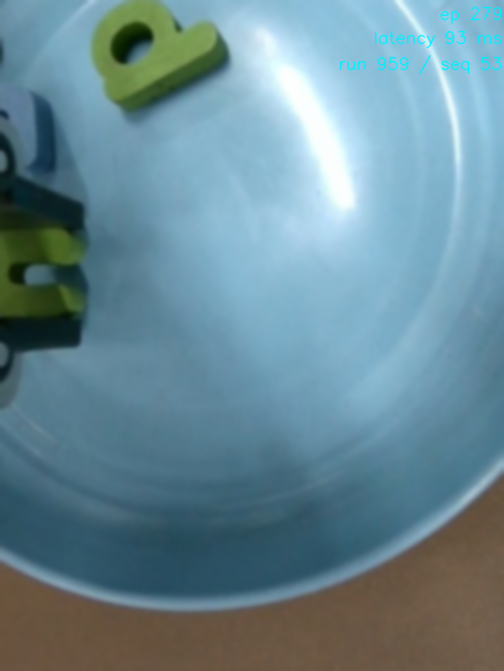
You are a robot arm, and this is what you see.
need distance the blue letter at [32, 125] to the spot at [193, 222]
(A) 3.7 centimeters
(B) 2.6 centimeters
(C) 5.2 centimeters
(C)
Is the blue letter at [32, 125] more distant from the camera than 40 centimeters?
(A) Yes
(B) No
(B)
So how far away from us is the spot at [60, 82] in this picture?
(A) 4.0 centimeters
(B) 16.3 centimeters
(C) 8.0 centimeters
(B)
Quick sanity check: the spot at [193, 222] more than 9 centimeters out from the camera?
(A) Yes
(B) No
(A)
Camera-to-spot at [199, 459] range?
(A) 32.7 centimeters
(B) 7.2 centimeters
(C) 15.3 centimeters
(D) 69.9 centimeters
(C)
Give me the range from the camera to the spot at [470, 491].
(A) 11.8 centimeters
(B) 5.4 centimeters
(A)
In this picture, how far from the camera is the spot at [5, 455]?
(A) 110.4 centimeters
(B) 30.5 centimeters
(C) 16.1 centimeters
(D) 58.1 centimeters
(C)
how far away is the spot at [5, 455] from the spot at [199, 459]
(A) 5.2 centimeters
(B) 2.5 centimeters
(A)
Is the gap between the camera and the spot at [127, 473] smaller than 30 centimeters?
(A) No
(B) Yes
(B)
